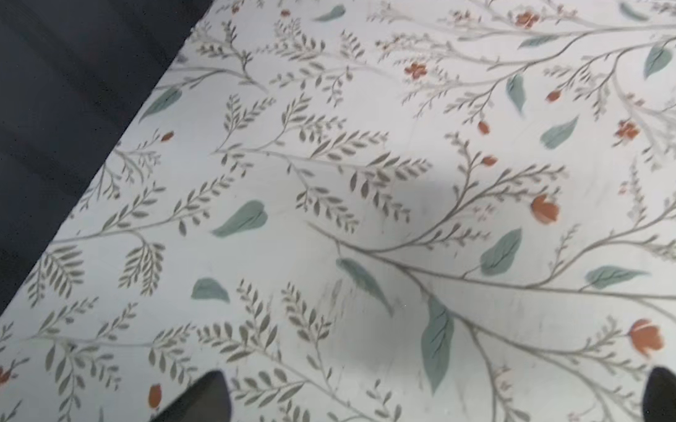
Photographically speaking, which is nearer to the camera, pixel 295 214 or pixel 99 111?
pixel 295 214

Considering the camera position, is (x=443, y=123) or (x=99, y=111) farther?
(x=99, y=111)

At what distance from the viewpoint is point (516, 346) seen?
7.60 inches

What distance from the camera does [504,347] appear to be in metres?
0.194

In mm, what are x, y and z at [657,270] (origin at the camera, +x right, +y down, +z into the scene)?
(161, 30, 185)

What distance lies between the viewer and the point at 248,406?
0.722 ft

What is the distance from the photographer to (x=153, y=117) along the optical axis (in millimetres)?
319

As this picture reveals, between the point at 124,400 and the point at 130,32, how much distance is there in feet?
0.835

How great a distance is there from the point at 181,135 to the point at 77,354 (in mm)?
127

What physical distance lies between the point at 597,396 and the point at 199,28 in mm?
356

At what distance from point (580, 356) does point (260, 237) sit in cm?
17.7

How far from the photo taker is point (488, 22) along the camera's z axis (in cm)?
28.1

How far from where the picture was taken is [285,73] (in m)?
0.308

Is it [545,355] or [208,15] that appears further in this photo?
[208,15]

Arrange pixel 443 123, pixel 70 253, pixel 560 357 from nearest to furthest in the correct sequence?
pixel 560 357, pixel 443 123, pixel 70 253

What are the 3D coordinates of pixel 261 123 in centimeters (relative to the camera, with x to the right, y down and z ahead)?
(-4.8, -5.6, 29.3)

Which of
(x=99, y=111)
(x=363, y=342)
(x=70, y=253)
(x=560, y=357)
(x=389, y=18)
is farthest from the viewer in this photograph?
(x=99, y=111)

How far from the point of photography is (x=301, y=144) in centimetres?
27.7

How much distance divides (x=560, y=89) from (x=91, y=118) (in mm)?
334

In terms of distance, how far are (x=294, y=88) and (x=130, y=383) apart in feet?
0.591

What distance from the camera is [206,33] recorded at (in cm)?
34.8

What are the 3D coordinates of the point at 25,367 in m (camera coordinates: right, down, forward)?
(-0.150, 0.070, 0.261)

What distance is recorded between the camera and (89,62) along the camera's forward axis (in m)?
0.337
